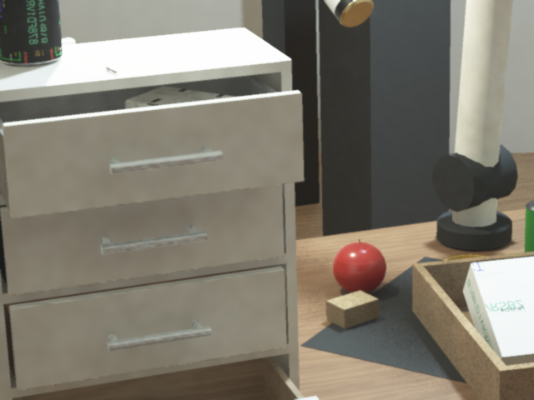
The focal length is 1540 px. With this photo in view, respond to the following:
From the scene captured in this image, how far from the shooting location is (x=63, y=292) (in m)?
1.764

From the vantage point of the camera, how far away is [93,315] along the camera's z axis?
1.771 m

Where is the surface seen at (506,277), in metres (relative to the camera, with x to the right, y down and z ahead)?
(0.322, 0.104, 2.080)

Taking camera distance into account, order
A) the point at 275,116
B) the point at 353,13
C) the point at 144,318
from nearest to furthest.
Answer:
1. the point at 275,116
2. the point at 144,318
3. the point at 353,13

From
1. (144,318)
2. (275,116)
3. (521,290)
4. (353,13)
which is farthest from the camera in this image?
(353,13)

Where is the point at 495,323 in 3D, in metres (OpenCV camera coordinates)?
(0.300, 0.163, 2.027)

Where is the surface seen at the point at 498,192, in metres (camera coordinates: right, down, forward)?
(0.378, -0.012, 2.517)

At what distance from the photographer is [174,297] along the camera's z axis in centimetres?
179.6

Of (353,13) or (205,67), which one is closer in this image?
(205,67)

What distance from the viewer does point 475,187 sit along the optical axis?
2.472m

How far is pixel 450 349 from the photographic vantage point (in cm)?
211.6

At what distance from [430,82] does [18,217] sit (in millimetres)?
1971

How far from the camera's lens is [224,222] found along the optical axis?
5.860ft

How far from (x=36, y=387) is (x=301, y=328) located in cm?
55.3

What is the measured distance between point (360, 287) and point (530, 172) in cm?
291.3

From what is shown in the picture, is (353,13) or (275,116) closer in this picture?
(275,116)

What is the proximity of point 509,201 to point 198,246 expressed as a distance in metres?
3.193

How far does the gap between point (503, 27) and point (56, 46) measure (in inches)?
34.74

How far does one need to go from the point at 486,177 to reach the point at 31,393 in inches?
38.29

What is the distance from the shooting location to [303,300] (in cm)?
234.2

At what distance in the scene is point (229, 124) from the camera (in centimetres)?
166.7

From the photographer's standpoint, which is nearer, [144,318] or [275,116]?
[275,116]

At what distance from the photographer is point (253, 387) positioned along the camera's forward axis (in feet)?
6.373
